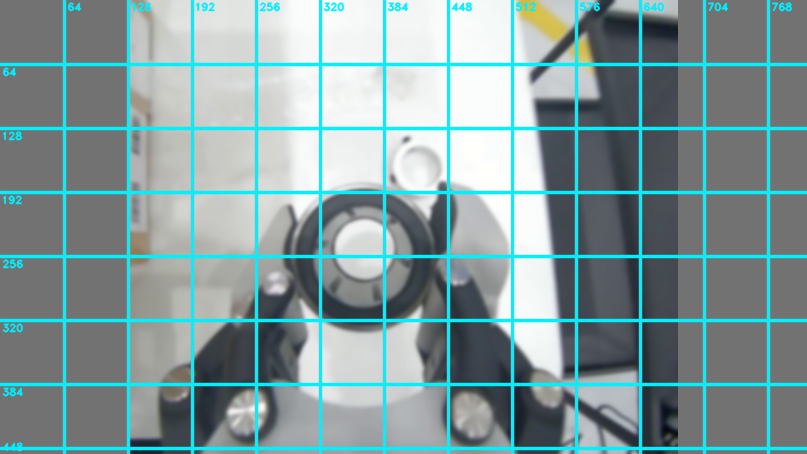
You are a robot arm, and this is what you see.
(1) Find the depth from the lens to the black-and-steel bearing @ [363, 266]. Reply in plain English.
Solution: The distance from the camera to the black-and-steel bearing @ [363, 266] is 25.5 cm.
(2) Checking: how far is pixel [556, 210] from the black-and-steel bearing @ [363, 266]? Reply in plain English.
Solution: The real-world distance between pixel [556, 210] and the black-and-steel bearing @ [363, 266] is approximately 81.5 cm.
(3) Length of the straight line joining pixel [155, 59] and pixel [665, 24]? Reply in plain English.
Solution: The actual distance between pixel [155, 59] and pixel [665, 24] is close to 83.6 cm.
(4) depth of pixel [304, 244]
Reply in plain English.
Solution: From where the picture was taken, pixel [304, 244] is about 9.7 cm away.
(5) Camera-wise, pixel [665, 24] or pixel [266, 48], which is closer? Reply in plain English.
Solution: For pixel [665, 24] versus pixel [266, 48], closer to the camera is pixel [266, 48].
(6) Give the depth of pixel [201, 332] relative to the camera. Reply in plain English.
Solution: Pixel [201, 332] appears at a camera distance of 22.7 cm.
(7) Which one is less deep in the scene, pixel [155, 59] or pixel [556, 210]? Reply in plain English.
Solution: Of pixel [155, 59] and pixel [556, 210], nearest the camera position is pixel [155, 59].
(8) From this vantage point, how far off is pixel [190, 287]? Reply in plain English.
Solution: The image puts pixel [190, 287] at a depth of 22.7 cm.
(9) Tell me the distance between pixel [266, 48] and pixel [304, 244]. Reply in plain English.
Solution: The direct distance between pixel [266, 48] and pixel [304, 244] works out to 24.8 cm.
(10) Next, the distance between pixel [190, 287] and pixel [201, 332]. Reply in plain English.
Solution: Measured point to point, pixel [190, 287] and pixel [201, 332] are 3.8 cm apart.
